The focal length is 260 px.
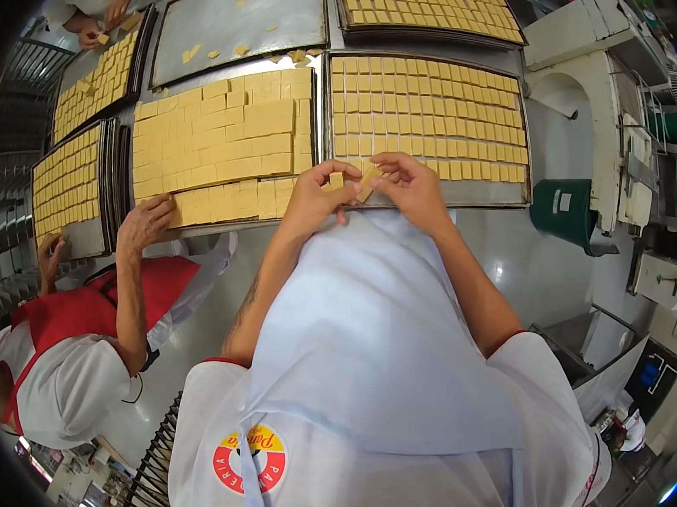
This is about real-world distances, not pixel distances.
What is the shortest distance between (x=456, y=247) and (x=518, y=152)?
12.95 inches

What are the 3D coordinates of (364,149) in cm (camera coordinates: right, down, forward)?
(4.5, -18.8, 44.0)

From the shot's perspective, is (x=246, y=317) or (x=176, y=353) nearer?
(x=246, y=317)

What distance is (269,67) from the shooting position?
42.1cm

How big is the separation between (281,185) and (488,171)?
1.356 ft

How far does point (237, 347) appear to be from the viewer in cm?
33.9

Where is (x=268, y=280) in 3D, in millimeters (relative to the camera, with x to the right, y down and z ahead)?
(-95, 37, 345)

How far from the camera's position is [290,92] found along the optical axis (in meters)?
0.424

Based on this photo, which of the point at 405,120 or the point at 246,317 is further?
the point at 405,120

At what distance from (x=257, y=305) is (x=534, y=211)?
1.648 metres

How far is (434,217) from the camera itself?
338 mm

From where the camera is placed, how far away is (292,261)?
1.202 feet

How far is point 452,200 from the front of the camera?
1.541 feet

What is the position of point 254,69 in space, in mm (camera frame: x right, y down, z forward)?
(-182, -382, 422)

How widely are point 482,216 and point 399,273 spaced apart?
1.270 meters

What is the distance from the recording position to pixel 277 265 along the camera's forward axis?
1.136 feet

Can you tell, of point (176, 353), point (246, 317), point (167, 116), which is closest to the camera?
point (246, 317)

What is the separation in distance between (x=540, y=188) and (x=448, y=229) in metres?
1.362

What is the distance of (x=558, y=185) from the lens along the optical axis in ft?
3.333

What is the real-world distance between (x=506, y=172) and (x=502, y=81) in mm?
217

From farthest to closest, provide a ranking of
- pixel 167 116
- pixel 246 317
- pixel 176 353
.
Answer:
pixel 176 353, pixel 167 116, pixel 246 317

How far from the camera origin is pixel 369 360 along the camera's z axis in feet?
0.680
